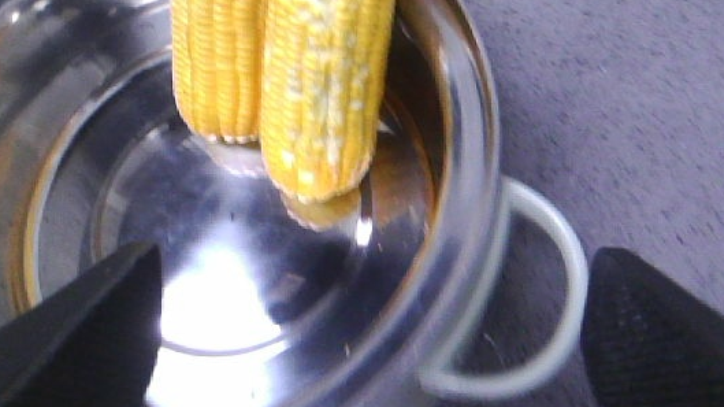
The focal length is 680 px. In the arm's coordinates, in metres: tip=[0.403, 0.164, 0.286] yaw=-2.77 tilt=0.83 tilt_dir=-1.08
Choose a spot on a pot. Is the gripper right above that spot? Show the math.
Pot: at (318, 324)
Where the gripper would land: (410, 361)
Gap right in the image: about -0.046 m
Gap up in the image: about 0.025 m
Image right, in the arm's axes = (cos(yaw), sin(yaw)) = (cos(-2.77), sin(-2.77)) = (-0.932, -0.363)
Image up, in the arm's axes = (-sin(yaw), cos(yaw)) = (0.363, -0.932)
Move = gap right * image right + gap up * image up = -0.046 * (-0.932, -0.363) + 0.025 * (0.363, -0.932) = (0.052, -0.007) m
Target = tip + move = (0.403, 0.164) + (0.052, -0.007) = (0.455, 0.157) m
Length of the move = sqrt(0.052^2 + (-0.007)^2) = 0.052 m
Lined up (within 0.02 m)? 0.052 >= 0.02, so no
